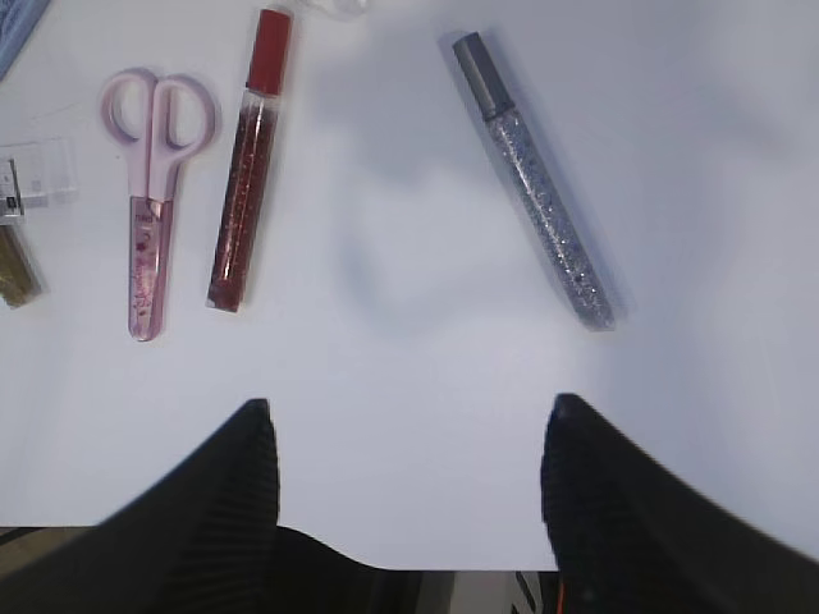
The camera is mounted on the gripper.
If the pink scissors were nudged toward the picture's centre line, which way would it travel, right or left?
Right.
With the camera turning leftward, would whatever is at the centre of the current view leave the shot later or earlier than the pink scissors?
Earlier.
